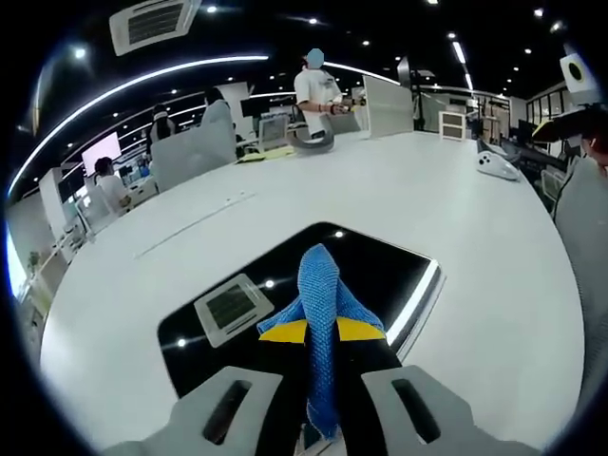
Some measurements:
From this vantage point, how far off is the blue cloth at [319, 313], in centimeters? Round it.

About 11 cm from the camera.

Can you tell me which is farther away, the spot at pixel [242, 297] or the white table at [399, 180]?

My answer is the white table at [399, 180].

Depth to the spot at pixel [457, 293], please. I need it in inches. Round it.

5 in from the camera.

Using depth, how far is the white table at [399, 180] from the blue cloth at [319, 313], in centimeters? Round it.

Roughly 34 cm.

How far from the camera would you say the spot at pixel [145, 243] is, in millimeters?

About 295 mm.

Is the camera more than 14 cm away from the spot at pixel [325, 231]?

Yes

